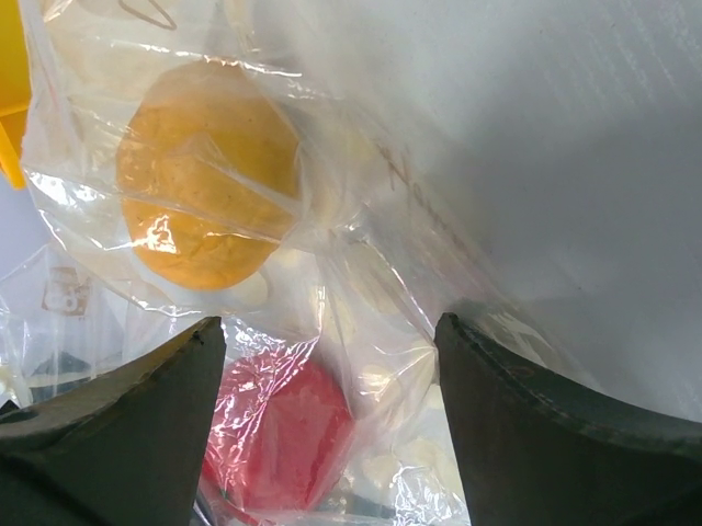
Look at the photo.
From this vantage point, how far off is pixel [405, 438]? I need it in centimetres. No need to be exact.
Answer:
Roughly 17 cm from the viewpoint.
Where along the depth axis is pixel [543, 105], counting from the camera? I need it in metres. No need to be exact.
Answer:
Estimated at 0.10 m.
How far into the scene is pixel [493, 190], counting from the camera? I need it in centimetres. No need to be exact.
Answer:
Pixel [493, 190] sits about 12 cm away.
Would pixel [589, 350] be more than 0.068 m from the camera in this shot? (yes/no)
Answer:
Yes.
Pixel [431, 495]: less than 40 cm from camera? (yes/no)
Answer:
Yes.
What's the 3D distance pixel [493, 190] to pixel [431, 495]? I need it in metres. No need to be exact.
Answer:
Approximately 0.12 m.
